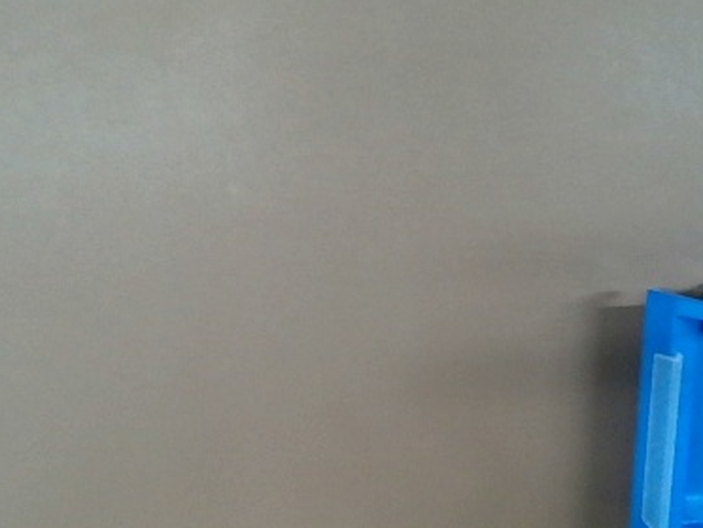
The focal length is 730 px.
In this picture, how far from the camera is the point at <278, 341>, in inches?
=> Approx. 24.8 in.
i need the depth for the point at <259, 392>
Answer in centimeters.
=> Approx. 63.5 cm.
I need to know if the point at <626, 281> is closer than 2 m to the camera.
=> Yes.
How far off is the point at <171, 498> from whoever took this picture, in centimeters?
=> Approx. 64.8 cm.
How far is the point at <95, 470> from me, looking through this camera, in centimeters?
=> Approx. 64.5 cm.
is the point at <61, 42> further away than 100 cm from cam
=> No.
